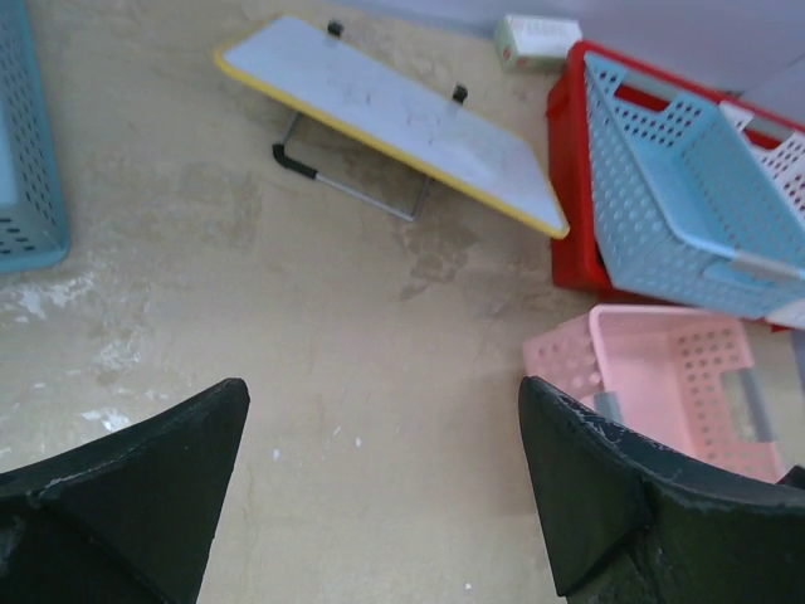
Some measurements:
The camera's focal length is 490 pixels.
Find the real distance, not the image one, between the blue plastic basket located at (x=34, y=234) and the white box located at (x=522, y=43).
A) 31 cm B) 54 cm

B)

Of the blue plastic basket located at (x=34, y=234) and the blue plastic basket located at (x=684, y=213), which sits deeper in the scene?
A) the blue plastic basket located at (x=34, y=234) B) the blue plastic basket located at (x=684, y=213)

B)

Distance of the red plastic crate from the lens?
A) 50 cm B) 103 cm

A)

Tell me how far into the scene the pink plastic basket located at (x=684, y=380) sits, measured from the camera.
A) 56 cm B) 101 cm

A)

